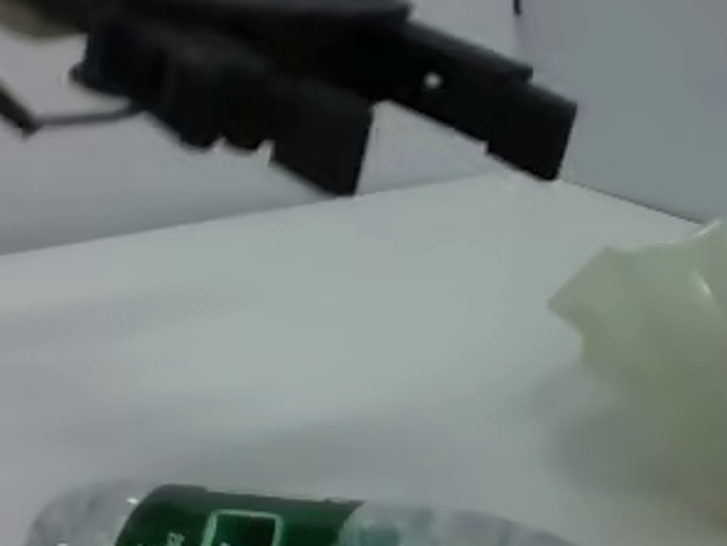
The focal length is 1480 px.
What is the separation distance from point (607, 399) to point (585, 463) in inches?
2.37

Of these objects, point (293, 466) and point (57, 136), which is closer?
point (293, 466)

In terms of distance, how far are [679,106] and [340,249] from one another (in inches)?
7.89

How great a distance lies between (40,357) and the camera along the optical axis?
666mm

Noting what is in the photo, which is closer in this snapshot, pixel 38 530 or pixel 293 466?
pixel 38 530

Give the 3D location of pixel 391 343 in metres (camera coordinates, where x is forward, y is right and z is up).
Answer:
(0.650, 0.012, -0.031)

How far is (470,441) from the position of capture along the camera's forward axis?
53.8cm

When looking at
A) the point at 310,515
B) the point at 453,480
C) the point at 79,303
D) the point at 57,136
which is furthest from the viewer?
the point at 57,136

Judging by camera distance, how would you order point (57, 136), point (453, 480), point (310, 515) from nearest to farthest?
1. point (310, 515)
2. point (453, 480)
3. point (57, 136)

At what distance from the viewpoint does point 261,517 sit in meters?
0.342

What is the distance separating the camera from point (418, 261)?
2.537ft

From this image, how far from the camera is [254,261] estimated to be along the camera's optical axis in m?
0.795

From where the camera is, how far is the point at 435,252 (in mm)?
792

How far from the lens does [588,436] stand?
532mm

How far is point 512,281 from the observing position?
72.8cm

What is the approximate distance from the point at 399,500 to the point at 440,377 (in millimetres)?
118

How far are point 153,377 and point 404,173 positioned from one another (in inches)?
13.74

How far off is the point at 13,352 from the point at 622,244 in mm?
312

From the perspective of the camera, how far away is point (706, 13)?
76.9 cm

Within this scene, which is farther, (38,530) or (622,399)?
(622,399)

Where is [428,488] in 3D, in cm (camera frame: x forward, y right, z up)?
(49.9, 2.2, -7.3)

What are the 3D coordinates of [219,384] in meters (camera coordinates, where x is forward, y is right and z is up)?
(0.617, -0.059, -0.046)

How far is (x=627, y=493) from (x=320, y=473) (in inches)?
4.25
